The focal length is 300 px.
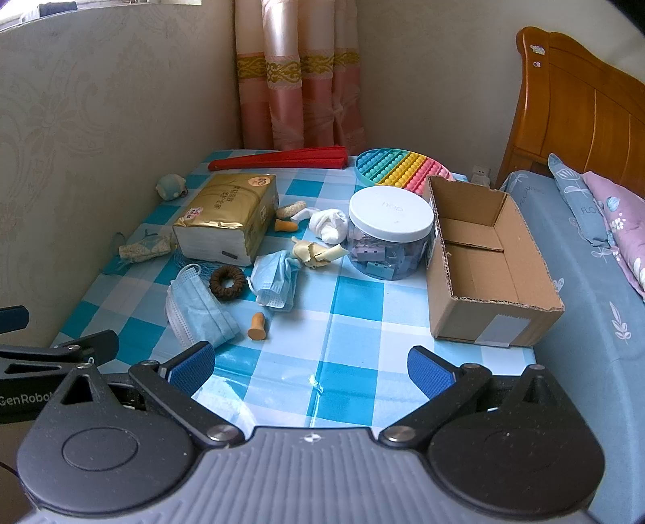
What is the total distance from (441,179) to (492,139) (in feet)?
3.223

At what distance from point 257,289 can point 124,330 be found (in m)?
0.167

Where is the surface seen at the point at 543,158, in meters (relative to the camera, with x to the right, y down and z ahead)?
(0.885, -0.453, 0.830)

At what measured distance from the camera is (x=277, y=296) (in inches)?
11.08

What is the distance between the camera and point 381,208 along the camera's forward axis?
0.322 meters

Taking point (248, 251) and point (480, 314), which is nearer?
point (480, 314)

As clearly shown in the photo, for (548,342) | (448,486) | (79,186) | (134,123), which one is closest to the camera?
(448,486)

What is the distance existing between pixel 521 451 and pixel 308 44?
2.531 feet

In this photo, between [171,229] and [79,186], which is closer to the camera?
[79,186]

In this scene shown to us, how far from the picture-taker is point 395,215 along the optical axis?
314mm

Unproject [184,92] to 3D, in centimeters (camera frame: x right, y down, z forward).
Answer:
(-24.5, -35.3, 45.8)

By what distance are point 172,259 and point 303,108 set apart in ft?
1.723

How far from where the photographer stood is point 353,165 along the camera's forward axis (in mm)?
560

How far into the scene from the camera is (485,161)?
1101 mm

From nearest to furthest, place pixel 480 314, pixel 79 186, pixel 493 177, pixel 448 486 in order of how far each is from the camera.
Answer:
pixel 448 486 → pixel 480 314 → pixel 79 186 → pixel 493 177

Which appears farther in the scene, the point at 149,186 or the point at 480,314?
the point at 149,186

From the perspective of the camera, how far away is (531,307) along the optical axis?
0.221 meters

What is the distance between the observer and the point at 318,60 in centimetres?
58.2

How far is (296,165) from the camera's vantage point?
547mm

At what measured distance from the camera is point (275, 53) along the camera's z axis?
0.501 metres

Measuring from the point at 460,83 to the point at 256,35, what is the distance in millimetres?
836

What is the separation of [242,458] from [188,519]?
18 millimetres

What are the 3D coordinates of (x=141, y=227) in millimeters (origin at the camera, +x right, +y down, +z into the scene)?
(-277, -80, 427)
